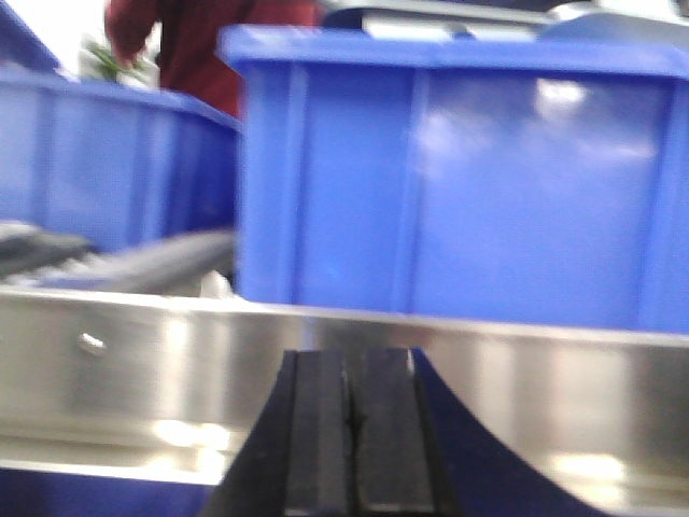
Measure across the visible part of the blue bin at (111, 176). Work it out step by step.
Real size: about 15.9 cm
Endpoints: (101, 250), (124, 88)
Size in pixels = sqrt((124 - 101)^2 + (250 - 88)^2) = 164 px
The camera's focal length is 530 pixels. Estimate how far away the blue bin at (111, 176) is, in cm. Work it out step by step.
Distance from the camera = focal length * real size / size in pixels = 530 * 15.9 / 164 = 51.4 cm
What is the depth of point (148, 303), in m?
0.275
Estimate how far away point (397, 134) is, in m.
0.287
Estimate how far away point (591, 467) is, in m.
0.279
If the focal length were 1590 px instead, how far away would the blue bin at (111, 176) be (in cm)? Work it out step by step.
Distance from the camera = focal length * real size / size in pixels = 1590 * 15.9 / 164 = 154.2 cm
